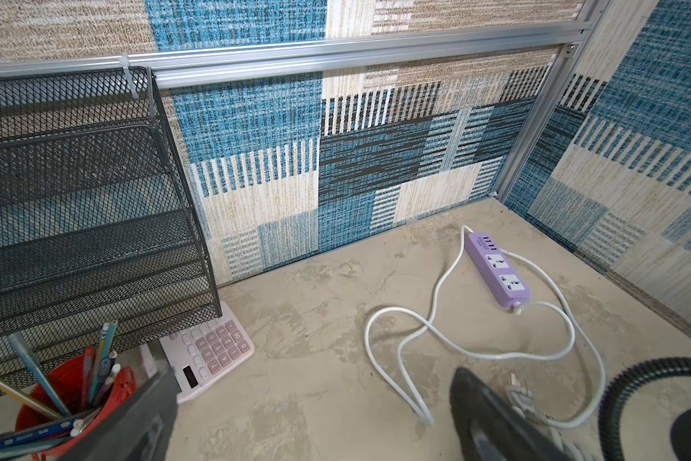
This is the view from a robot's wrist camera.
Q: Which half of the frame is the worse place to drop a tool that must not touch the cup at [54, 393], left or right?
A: left
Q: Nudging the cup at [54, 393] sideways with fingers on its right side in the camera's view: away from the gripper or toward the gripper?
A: away from the gripper
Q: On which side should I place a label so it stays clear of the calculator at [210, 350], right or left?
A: right
